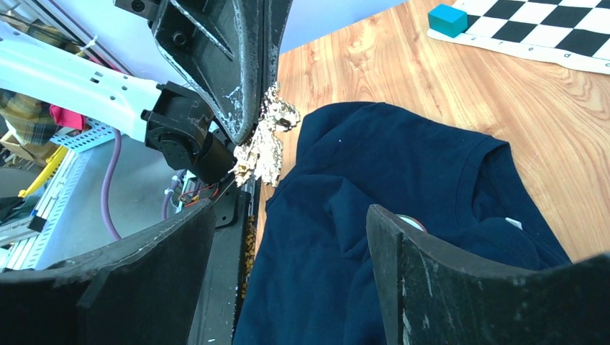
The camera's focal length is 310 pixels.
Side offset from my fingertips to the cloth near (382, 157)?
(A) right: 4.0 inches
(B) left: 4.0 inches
A
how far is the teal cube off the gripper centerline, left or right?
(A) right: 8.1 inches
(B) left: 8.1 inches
A
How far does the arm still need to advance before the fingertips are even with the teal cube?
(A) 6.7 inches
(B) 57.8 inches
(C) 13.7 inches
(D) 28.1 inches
C
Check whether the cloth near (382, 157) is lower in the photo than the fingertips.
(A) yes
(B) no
B
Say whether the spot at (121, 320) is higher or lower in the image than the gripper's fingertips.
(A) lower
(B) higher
A
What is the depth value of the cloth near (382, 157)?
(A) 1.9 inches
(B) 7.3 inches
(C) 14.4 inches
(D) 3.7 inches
C
